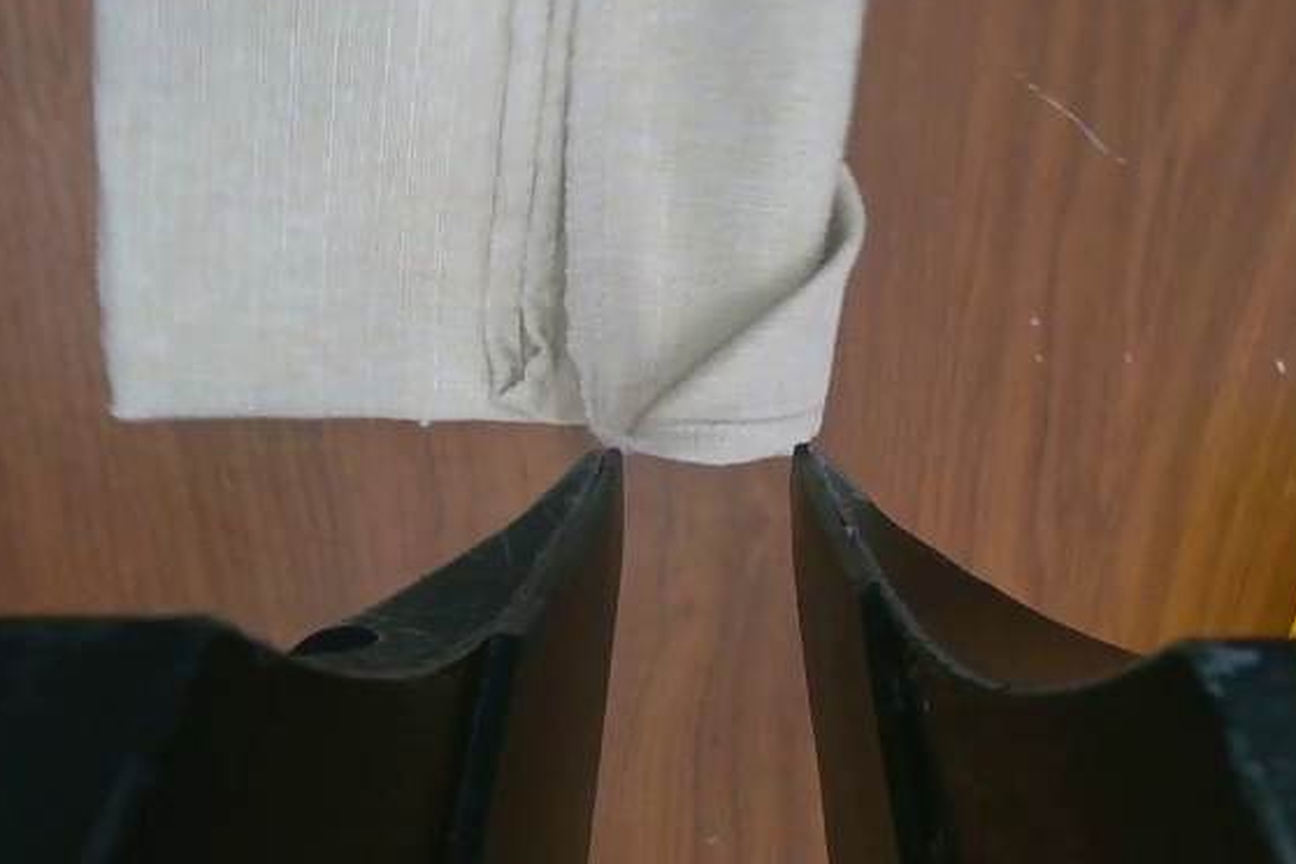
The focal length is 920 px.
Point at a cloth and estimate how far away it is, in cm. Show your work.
Pixel: (474, 70)
Edge pixels: (98, 124), (846, 124)
Size in pixels = 846 − 98 = 748 px
True size ≈ 16.8 cm
Depth = focal length × true size ÷ size in pixels = 920 × 16.8 ÷ 748 = 20.7 cm
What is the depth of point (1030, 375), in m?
0.276
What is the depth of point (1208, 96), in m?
0.264
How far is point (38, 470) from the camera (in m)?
0.214
